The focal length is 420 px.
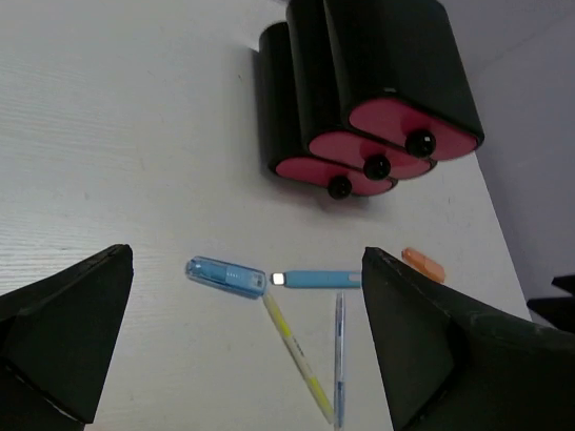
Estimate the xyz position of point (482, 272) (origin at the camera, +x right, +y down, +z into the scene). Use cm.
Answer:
(33.6, 9.9, 73.4)

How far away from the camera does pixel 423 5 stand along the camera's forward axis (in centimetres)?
48.0

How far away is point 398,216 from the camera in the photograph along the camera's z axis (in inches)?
25.00

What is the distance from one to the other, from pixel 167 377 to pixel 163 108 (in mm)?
269

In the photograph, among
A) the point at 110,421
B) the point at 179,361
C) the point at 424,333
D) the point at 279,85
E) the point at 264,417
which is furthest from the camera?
the point at 279,85

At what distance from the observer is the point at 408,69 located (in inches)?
15.75

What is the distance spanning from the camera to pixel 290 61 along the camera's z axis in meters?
0.489

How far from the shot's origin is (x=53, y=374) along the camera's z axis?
92mm

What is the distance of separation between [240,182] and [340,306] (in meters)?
0.188

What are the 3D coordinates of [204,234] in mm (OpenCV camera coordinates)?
(-84, 20, 414)

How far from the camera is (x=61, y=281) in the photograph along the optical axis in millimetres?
103

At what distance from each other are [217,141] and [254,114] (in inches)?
3.03

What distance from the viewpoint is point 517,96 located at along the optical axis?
0.878 metres

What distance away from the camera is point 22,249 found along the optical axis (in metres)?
0.307

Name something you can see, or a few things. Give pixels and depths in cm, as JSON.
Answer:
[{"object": "pens", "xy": [296, 352], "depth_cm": 43.1}, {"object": "cabinet", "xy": [383, 47], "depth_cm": 39.2}]

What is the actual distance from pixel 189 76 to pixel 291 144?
146 mm

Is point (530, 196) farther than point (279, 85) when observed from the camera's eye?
Yes

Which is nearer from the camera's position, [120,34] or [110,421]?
[110,421]
